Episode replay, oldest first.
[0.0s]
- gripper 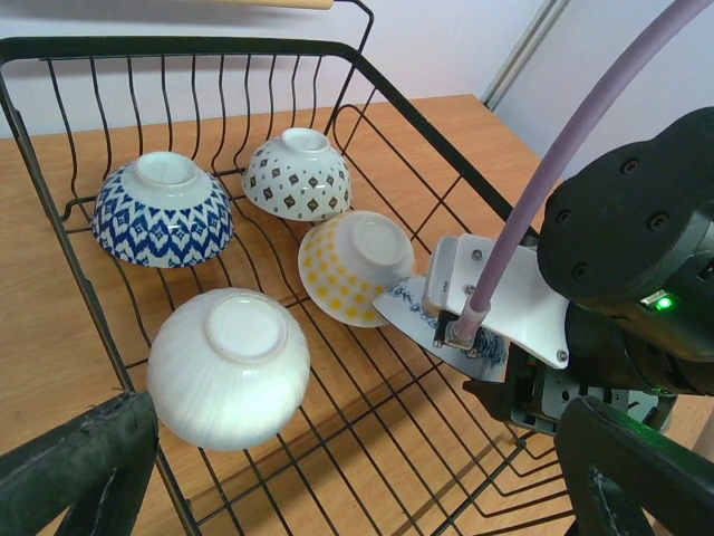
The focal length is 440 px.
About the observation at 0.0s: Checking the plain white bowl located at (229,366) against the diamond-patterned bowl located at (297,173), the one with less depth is the plain white bowl.
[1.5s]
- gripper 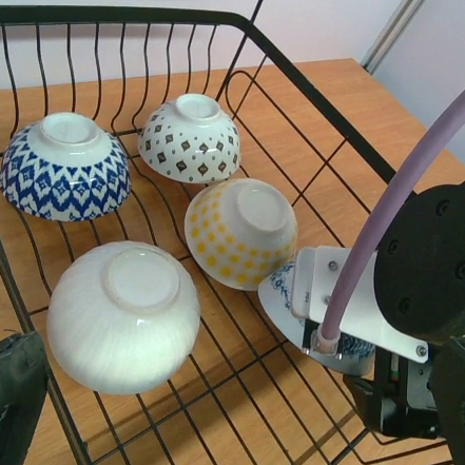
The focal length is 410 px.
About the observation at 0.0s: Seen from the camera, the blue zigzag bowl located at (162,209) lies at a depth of 33 centimetres.
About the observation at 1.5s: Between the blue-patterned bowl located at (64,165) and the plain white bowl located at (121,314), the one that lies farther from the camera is the blue-patterned bowl.
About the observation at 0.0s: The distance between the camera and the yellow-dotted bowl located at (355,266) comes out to 37 centimetres.
